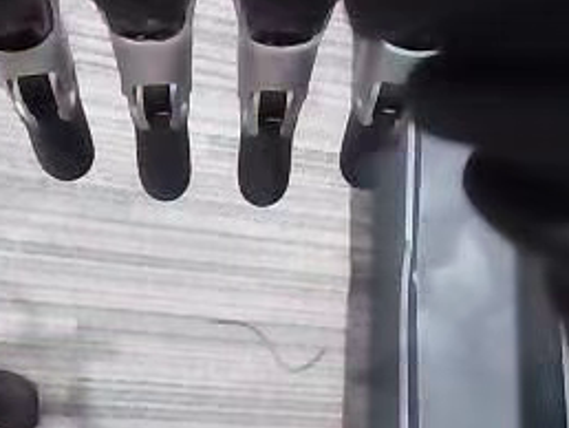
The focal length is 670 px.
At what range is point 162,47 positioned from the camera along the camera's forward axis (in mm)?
139

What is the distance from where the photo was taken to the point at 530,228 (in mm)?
73

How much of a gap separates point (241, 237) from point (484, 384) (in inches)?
10.38

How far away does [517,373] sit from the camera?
54.3 centimetres

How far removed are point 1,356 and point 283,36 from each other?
1.654 feet

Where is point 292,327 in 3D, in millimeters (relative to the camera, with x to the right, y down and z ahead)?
(8, 110, 642)

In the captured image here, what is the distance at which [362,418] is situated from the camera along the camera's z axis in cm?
62.6

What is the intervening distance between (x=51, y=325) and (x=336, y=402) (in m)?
0.275

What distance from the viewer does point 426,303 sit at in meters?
0.544

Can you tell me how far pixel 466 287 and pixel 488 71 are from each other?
511 millimetres

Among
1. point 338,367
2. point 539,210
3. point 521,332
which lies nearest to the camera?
point 539,210

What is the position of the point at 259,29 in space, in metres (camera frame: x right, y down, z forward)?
(-0.005, -0.032, 0.131)

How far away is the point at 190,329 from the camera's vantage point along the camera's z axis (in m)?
0.610

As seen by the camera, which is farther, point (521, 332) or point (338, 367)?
point (338, 367)

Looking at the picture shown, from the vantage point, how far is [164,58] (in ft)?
0.468

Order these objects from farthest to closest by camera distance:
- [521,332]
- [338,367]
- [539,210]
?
[338,367] → [521,332] → [539,210]

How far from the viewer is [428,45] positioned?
0.074 meters

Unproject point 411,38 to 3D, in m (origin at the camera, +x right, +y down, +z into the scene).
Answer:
(0.013, -0.017, 0.075)

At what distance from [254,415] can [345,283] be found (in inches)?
6.45

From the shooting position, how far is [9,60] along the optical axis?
0.132 meters

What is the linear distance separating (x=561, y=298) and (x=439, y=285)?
1.603 ft
